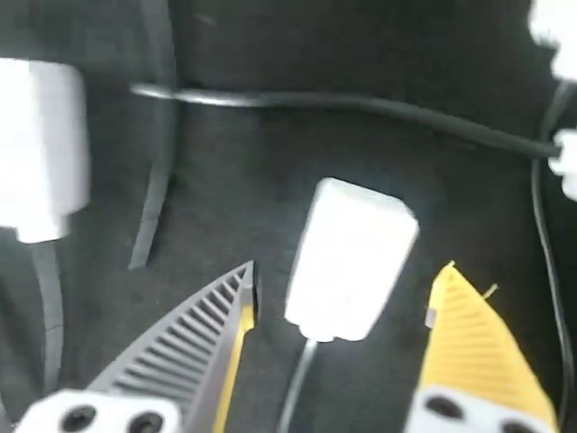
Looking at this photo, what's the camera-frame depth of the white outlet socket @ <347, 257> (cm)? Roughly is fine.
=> 14 cm
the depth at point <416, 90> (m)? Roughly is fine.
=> 0.14 m
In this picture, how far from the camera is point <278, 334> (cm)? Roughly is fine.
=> 17 cm
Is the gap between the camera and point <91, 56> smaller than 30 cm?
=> Yep
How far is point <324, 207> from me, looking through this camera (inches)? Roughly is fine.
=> 5 in
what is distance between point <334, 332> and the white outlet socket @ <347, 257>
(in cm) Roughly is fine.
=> 3 cm
